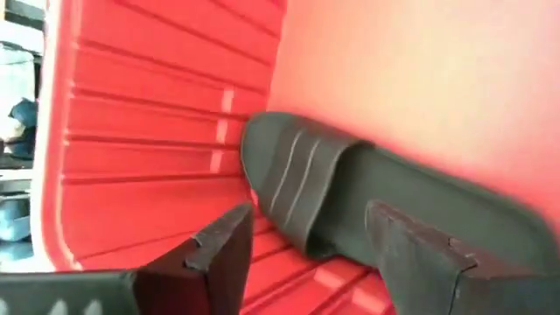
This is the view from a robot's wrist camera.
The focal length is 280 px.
With the bin at (429, 74) as the goal, is the required motion of the black slide at (321, 174) to the left or to the right in the image?
=> right
Would 18 cm of travel straight ahead put the fingertips further forward than the black slide at (321, 174)?
=> yes
With respect to the picture, does the bin at (429, 74) head down or up to reach the black slide at (321, 174)?
=> down
